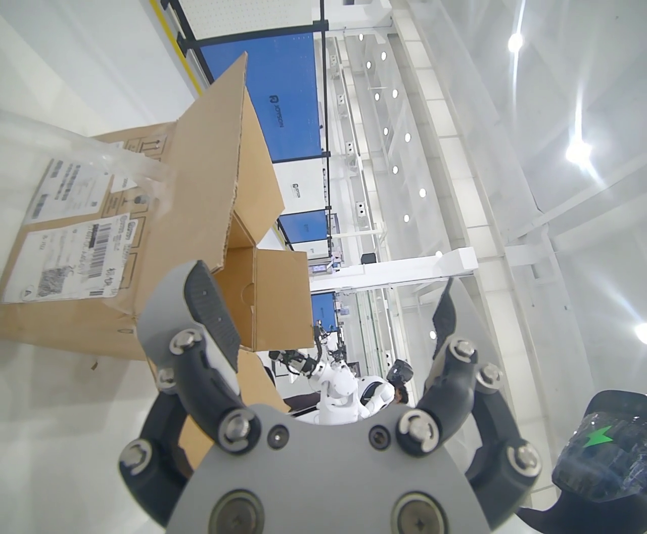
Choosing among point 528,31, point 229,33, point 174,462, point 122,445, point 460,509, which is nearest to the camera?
point 460,509

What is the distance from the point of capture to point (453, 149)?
488.9 cm

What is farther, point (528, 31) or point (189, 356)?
point (528, 31)

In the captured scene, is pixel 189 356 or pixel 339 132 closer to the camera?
pixel 189 356

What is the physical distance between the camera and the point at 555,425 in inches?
152.02

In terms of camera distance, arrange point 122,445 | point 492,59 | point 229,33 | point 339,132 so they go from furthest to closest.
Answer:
point 339,132 > point 492,59 > point 229,33 > point 122,445

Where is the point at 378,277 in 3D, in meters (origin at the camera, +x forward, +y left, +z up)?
(5.626, -1.122, -0.247)

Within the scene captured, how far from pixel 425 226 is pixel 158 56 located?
5.392 meters

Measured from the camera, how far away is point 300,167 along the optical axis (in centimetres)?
330.3

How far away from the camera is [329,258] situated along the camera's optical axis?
6.347 metres

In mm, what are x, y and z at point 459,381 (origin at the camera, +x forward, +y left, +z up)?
(71, -39, -35)

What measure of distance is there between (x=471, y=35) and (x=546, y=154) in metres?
2.771

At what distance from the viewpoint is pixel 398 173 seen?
6.591 m

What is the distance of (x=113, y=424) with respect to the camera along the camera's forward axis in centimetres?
31.1

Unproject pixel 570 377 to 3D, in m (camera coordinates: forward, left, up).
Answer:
(3.601, -3.895, -1.811)

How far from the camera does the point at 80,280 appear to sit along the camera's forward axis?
202 mm

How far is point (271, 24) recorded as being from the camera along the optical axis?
174.5 centimetres

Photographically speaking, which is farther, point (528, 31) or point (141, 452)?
point (528, 31)

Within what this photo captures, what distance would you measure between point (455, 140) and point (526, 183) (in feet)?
5.940

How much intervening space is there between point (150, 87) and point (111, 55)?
1.009ft

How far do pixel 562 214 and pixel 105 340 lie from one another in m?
4.974

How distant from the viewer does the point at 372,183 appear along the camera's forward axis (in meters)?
6.923

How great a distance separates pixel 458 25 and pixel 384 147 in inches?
120.26
